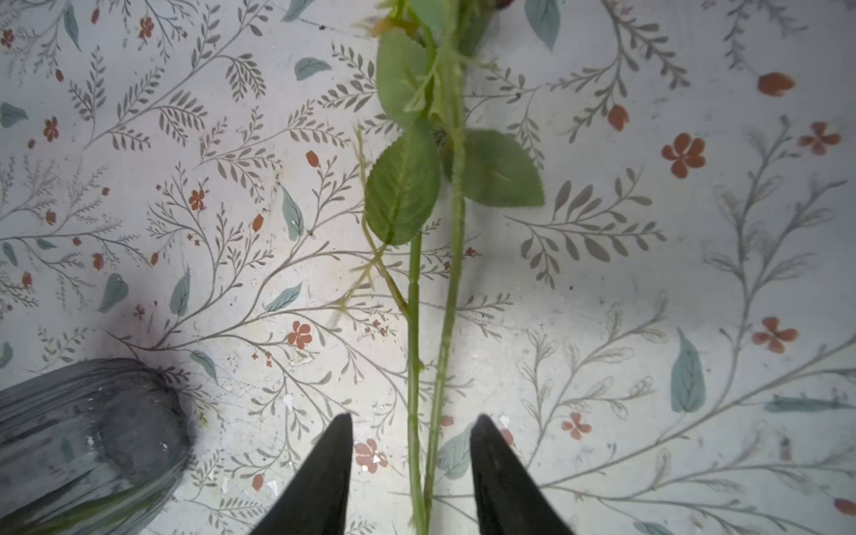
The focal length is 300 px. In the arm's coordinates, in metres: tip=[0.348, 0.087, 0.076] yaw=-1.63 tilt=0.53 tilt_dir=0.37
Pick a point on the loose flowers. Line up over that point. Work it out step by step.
Loose flowers: at (414, 278)
Where the gripper would land: (439, 364)
Error right in the picture ≈ -0.012 m
Error up in the picture ≈ 0.042 m
Picture right, in the arm's axes = (cos(yaw), sin(yaw)) = (cos(-1.63), sin(-1.63)) = (-0.059, -0.998)
Picture up, in the arm's axes = (-sin(yaw), cos(yaw)) = (0.998, -0.059)
Move = error right * picture right + error up * picture up = -0.012 * (-0.059, -0.998) + 0.042 * (0.998, -0.059) = (0.043, 0.009) m
Goal = tip + move = (0.348, 0.087) + (0.043, 0.009) = (0.391, 0.096) m
Length of the move = sqrt(0.043^2 + 0.009^2) = 0.044 m
Lined up before the move (within 0.02 m)? 0.044 >= 0.02, so no
